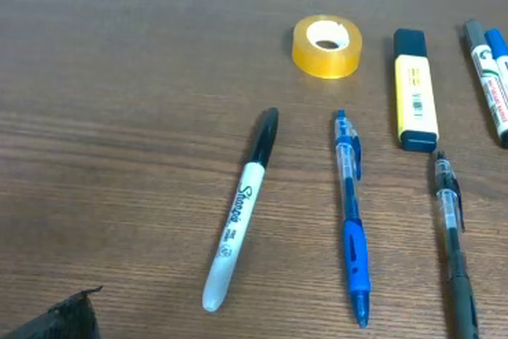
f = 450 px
### After applying np.flipud to the image, which would appear lower, the tape roll at column 328, row 40 or the yellow highlighter at column 416, row 112?
the tape roll

### Suppose the tape roll at column 328, row 40 got nudged directly toward the yellow highlighter at column 416, row 112. Would it move to the right or left in the image?
right

### When pixel columns are numbered from the left, which object has the smaller column index, the tape roll at column 328, row 40 or the yellow highlighter at column 416, row 112?
the tape roll

